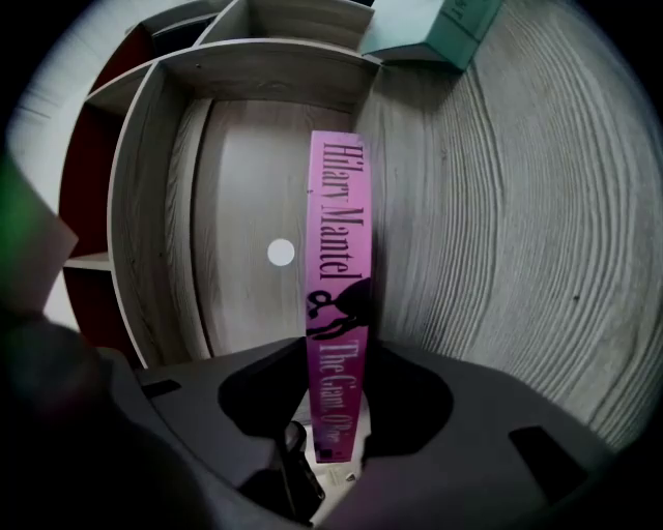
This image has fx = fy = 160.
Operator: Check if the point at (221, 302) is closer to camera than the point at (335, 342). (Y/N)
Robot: N
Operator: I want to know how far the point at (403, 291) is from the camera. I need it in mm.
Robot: approximately 127 millimetres
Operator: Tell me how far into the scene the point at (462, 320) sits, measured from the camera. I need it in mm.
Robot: approximately 75 millimetres
